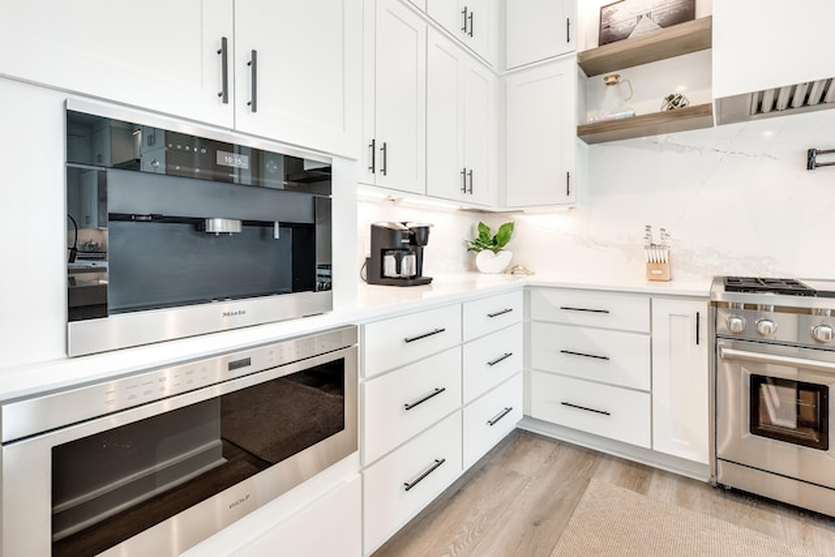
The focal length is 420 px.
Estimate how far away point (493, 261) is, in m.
2.902
